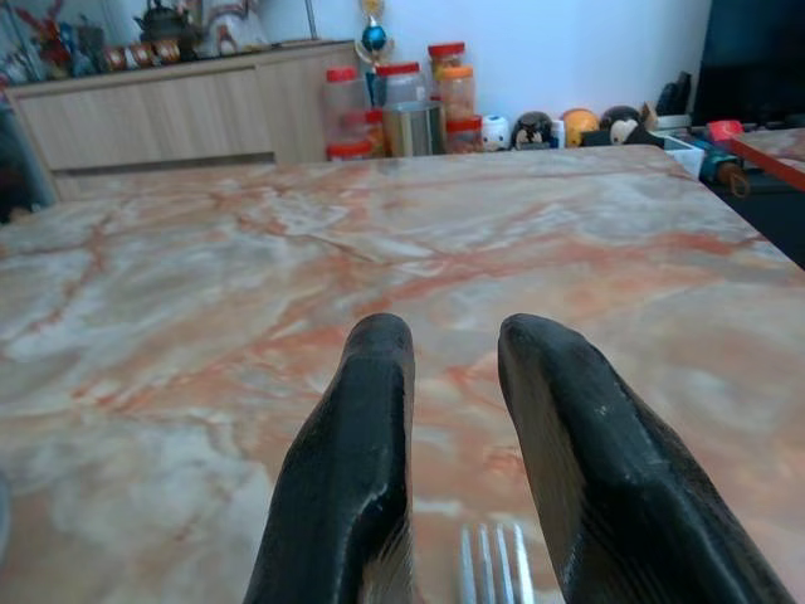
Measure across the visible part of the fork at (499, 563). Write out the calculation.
Real span ≈ 2.3 cm
Opposite edges: (460, 563), (527, 563)
Apparent span = 527 - 460 = 67 px
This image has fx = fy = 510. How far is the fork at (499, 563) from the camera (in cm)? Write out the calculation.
Depth = focal length · real span / apparent span = 510 · 2.3 / 67 = 17.5 cm
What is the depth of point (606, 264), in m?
0.377
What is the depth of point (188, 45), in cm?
101.8
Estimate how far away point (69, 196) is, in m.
1.096
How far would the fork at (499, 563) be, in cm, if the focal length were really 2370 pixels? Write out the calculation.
Depth = focal length · real span / apparent span = 2370 · 2.3 / 67 = 81.4 cm
